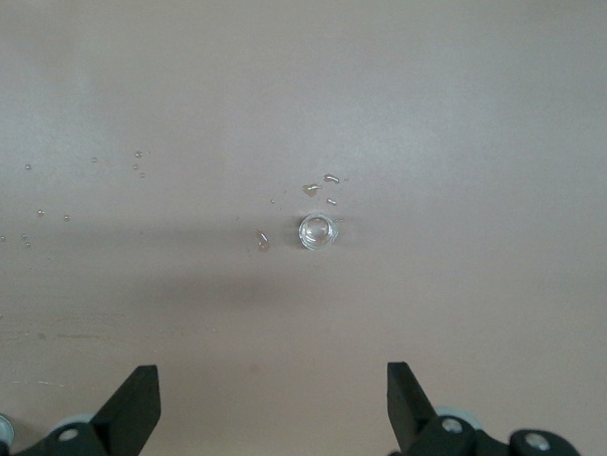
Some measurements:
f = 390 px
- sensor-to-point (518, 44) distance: 551 mm.
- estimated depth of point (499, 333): 608 mm.
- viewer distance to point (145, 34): 557 mm.
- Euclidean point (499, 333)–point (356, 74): 453 mm.
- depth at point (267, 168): 579 mm.
